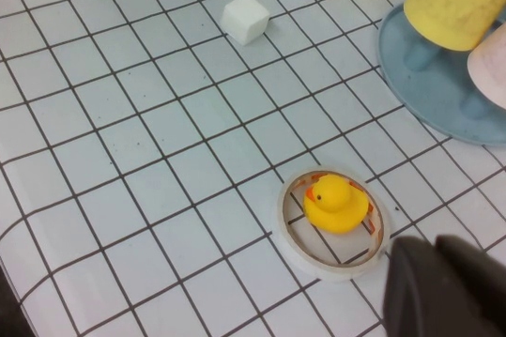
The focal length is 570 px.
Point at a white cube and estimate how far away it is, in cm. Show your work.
Location: (244, 22)
Endpoints: (227, 5), (261, 33)
Span in the image = sqrt((261 - 227)**2 + (33 - 5)**2) = 44 px
Real span ~ 4.1 cm
Distance = focal length * real span / span in the image = 570 * 4.1 / 44 = 53.1 cm
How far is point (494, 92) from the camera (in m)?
0.461
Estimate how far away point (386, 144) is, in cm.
48.9
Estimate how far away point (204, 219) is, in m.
0.423
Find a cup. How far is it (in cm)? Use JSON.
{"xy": [452, 7], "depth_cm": 45.1}
